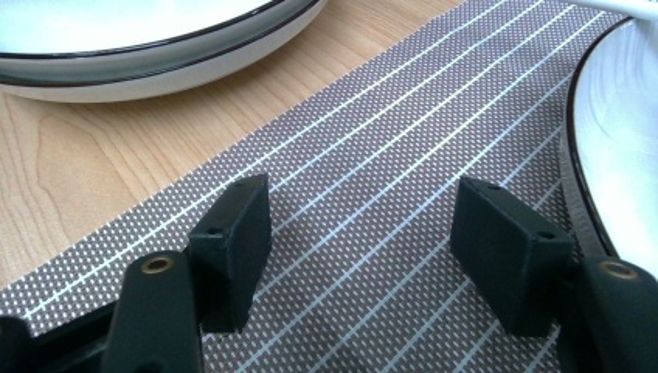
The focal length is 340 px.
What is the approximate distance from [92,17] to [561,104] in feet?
0.673

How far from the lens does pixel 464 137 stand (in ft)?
0.421

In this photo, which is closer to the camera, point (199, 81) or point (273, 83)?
point (199, 81)

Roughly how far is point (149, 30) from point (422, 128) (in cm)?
12.4

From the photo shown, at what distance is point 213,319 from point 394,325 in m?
0.052

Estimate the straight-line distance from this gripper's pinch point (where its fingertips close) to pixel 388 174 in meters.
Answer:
0.018

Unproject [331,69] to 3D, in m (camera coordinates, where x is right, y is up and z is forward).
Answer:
(0.001, 0.051, 0.146)

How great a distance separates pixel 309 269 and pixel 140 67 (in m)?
0.078

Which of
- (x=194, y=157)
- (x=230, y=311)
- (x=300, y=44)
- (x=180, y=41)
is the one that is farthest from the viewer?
(x=300, y=44)

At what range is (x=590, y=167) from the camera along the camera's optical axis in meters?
0.108

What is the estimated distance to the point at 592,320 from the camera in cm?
5.1

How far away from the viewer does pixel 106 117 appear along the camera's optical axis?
132 mm

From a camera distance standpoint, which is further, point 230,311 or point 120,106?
point 120,106

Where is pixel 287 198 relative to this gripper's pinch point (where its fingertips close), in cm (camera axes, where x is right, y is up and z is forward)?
(-2.3, 0.2, 0.2)

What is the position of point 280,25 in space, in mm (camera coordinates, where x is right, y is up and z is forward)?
(-16, 53, 111)

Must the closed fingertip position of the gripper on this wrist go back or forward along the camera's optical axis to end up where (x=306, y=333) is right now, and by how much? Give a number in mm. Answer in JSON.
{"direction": "back", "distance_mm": 19}

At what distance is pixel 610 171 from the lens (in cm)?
11.1

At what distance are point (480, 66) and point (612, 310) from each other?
0.124 meters

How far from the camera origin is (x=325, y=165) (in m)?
0.122

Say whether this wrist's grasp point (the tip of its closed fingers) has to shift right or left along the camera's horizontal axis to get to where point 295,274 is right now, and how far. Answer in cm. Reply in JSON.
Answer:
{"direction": "left", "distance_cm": 1.9}

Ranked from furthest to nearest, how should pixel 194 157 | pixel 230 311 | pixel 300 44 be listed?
pixel 300 44
pixel 194 157
pixel 230 311

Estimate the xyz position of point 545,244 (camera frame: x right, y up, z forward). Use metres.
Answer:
(0.040, -0.011, 0.062)

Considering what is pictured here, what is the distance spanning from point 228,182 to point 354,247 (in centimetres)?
4.9

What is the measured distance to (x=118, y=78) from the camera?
0.099 m

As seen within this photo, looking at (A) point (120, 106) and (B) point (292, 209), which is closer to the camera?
(B) point (292, 209)

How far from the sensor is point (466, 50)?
0.153 meters

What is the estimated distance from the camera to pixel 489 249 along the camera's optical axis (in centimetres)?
7.7
